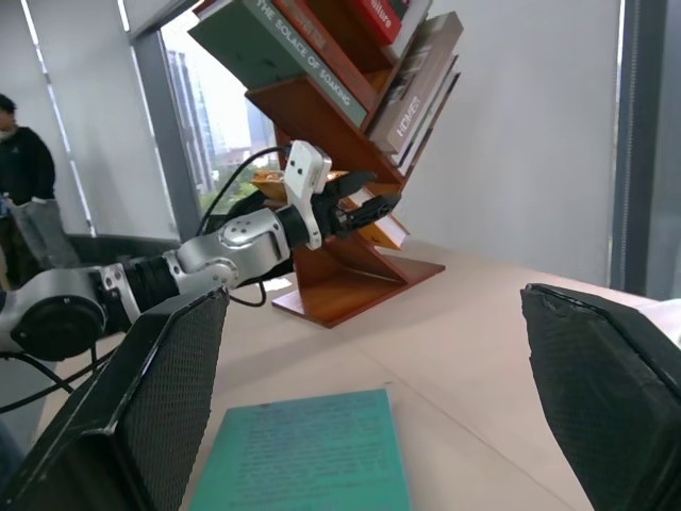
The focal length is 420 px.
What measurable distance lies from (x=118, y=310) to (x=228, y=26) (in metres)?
0.360

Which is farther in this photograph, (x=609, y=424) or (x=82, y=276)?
(x=82, y=276)

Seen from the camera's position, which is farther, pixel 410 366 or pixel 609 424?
pixel 410 366

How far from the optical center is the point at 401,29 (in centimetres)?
61.6

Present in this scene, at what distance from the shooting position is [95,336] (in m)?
0.350

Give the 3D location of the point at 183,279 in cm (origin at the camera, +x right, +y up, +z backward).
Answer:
(-14.1, -2.3, -38.8)

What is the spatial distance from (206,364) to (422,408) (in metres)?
0.365

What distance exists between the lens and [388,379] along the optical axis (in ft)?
1.514

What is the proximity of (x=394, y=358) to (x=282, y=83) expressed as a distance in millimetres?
385

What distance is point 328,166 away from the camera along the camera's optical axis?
0.417m

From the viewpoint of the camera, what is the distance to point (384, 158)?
63.3 centimetres

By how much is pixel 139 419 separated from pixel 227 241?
36.2 cm

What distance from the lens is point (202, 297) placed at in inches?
3.53

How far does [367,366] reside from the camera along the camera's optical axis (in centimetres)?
49.1

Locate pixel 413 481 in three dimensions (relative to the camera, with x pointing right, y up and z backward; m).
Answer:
(0.062, -0.178, -0.327)

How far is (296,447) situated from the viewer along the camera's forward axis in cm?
34.4

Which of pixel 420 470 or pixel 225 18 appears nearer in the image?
pixel 420 470
